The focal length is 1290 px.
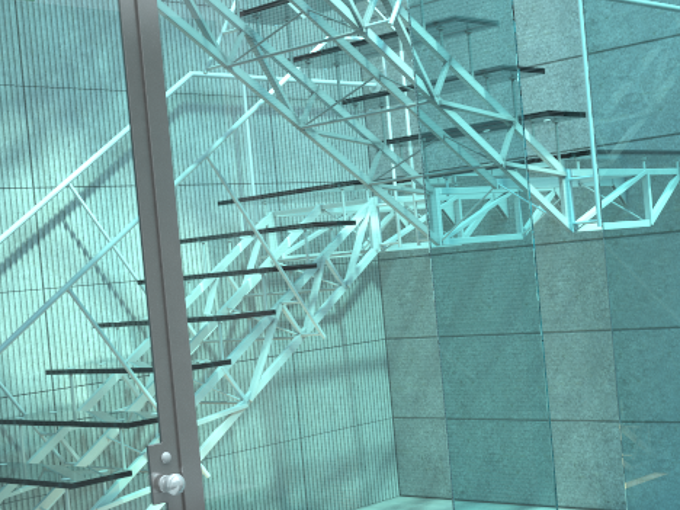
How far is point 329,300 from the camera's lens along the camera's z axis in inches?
139

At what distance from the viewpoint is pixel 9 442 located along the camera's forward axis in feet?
9.23

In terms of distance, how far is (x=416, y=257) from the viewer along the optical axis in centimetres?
380

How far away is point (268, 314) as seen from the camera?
132 inches

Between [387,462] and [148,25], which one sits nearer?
[148,25]

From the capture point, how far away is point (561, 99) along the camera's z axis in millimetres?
4388

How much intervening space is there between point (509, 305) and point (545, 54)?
1094 mm

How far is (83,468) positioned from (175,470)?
259 millimetres

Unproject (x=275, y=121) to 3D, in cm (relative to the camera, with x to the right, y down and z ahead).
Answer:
(-17, -35, 343)

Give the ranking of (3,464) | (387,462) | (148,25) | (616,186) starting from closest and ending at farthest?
(3,464), (148,25), (387,462), (616,186)

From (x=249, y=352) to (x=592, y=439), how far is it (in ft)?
5.18

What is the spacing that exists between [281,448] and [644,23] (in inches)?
79.2

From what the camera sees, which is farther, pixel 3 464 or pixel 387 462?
pixel 387 462

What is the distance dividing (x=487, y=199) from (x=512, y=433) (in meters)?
0.67

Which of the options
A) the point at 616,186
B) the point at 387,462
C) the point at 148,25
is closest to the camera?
the point at 148,25

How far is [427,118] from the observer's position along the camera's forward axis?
382 centimetres

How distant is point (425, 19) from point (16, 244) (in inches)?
59.3

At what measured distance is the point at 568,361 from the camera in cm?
431

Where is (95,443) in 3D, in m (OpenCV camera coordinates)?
(-0.56, 0.43, 2.97)

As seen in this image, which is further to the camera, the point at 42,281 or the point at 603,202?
the point at 603,202

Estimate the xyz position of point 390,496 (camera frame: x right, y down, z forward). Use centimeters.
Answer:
(14, 69, 364)

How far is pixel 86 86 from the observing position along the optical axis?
3024 millimetres

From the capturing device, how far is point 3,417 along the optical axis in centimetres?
281
